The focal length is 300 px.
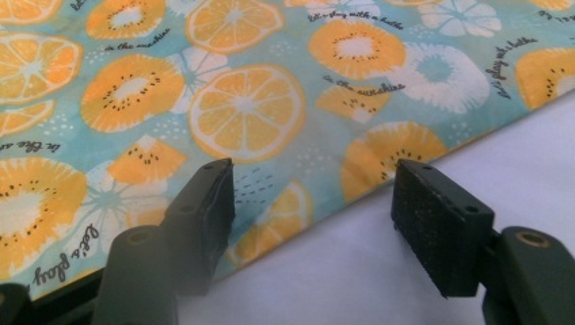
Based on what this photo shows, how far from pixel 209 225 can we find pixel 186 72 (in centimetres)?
10.7

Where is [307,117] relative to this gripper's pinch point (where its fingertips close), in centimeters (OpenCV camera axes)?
(-0.1, -2.5, 0.9)

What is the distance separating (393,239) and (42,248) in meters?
0.127

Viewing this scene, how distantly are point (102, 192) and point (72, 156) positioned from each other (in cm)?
3.3

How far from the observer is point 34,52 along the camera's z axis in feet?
0.590

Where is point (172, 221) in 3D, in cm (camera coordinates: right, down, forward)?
(-2.6, 1.4, 6.8)

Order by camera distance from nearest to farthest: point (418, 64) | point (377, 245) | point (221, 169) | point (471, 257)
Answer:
point (471, 257), point (221, 169), point (377, 245), point (418, 64)

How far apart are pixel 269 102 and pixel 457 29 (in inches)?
4.61

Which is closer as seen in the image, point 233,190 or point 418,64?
point 233,190

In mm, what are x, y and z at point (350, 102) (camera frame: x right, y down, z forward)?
(27, -25, 124)

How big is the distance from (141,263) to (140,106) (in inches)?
4.37

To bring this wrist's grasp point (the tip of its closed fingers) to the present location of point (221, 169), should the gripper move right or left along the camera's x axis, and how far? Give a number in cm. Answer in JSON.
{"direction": "left", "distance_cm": 2.9}

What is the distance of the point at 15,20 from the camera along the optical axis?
0.201m

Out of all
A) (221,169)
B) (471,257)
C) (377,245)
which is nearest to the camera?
(471,257)

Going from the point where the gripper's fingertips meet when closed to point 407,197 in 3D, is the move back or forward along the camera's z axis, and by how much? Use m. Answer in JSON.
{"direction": "back", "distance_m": 0.024}

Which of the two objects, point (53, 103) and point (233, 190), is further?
point (53, 103)

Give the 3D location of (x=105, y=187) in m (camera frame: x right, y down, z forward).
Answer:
(-0.068, 0.010, 0.110)

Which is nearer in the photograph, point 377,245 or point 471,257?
point 471,257

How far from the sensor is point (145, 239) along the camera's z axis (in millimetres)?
62

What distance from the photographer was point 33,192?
11.3 centimetres

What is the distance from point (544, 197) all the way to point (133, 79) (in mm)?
203

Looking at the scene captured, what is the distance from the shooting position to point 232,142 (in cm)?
12.1

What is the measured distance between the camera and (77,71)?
0.171 meters

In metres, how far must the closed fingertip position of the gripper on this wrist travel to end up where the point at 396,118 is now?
0.042

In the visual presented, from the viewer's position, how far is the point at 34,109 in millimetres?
153

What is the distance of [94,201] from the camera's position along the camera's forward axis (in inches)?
4.17

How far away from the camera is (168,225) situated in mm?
67
